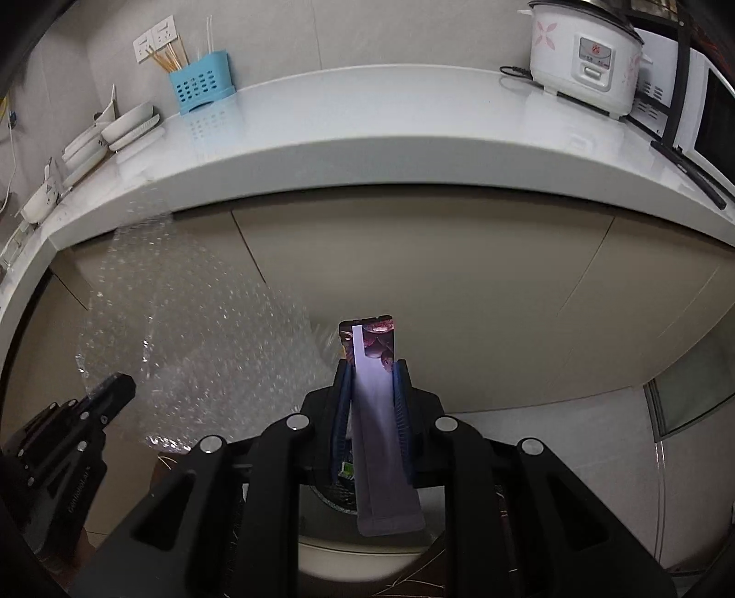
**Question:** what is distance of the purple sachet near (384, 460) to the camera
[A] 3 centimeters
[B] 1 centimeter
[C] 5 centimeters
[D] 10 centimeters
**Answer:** D

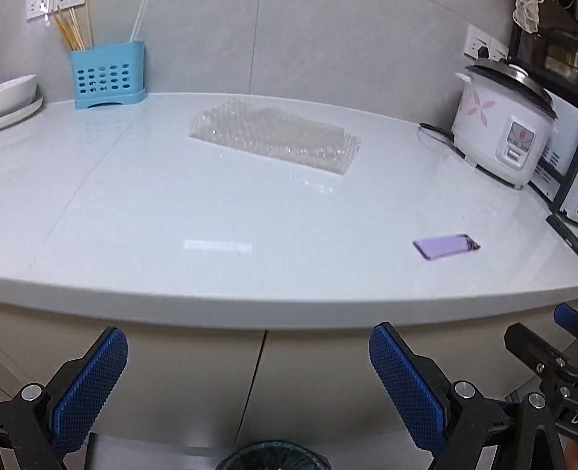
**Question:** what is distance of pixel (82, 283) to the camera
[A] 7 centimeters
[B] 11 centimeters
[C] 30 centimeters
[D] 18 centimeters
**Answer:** D

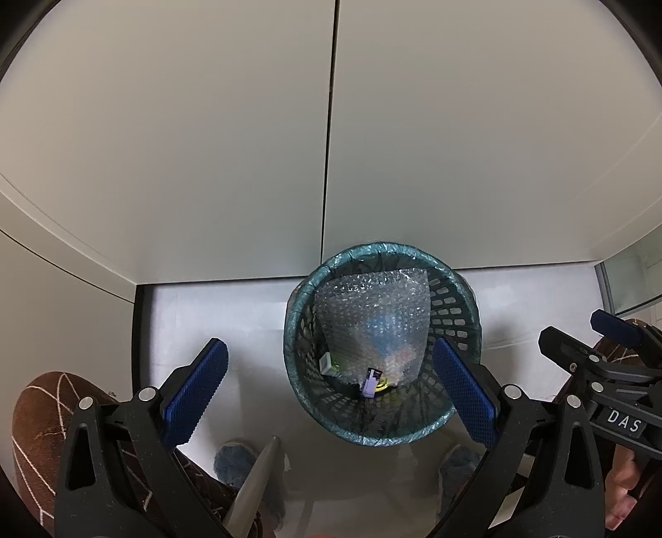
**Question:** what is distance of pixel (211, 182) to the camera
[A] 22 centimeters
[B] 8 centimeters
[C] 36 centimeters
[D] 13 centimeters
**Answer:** A

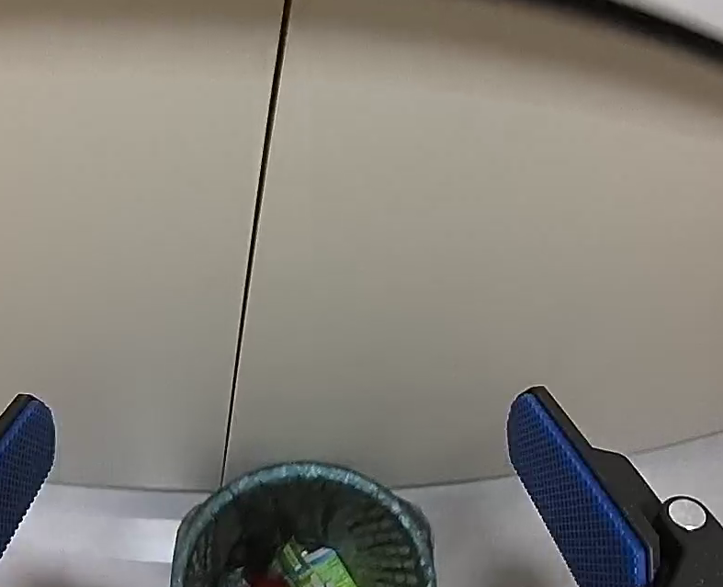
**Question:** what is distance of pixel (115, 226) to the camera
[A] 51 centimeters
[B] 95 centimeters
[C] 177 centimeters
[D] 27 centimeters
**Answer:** D

